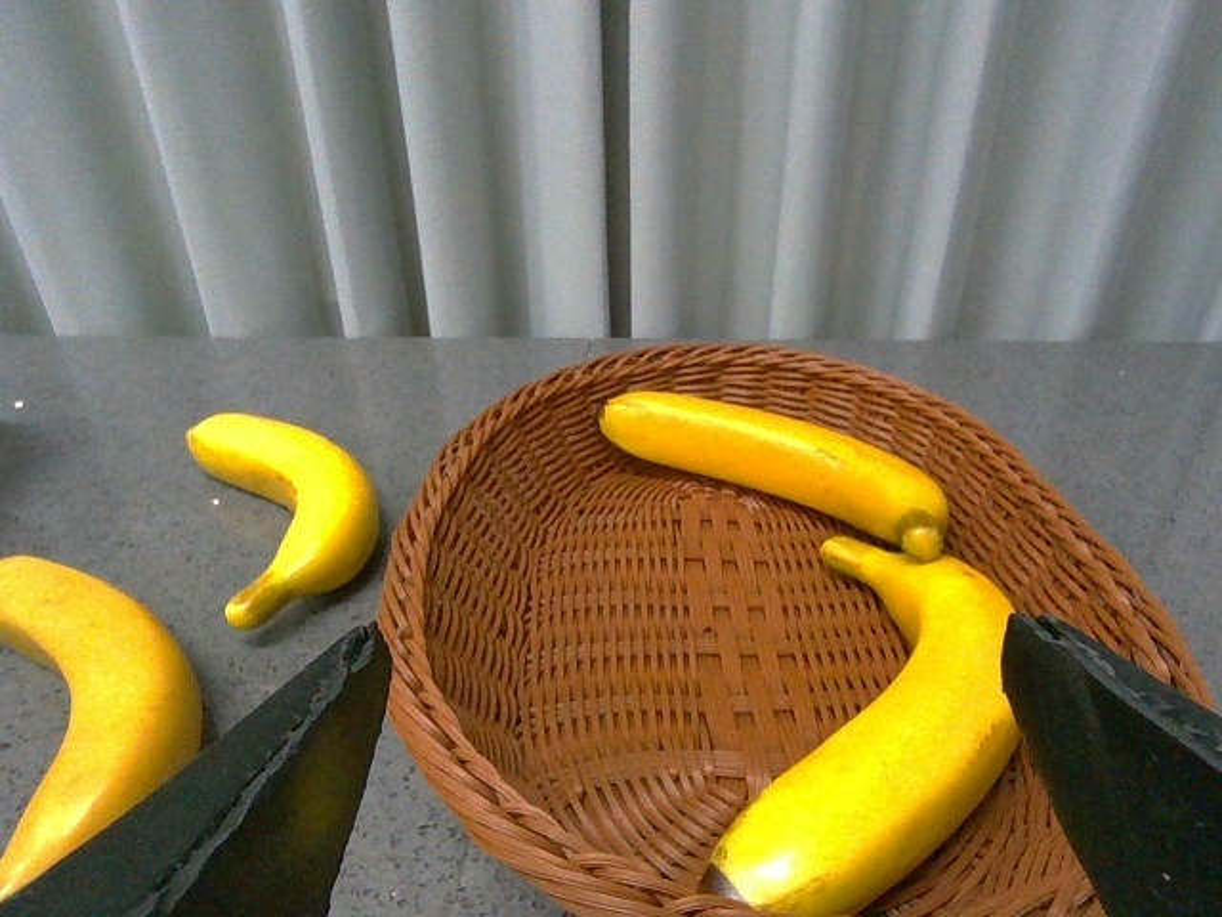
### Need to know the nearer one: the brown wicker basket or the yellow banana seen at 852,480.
brown wicker basket

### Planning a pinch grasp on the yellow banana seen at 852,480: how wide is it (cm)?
3.8

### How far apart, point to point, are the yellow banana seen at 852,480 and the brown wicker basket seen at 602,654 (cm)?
14.1

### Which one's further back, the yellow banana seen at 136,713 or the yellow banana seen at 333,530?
yellow banana seen at 333,530

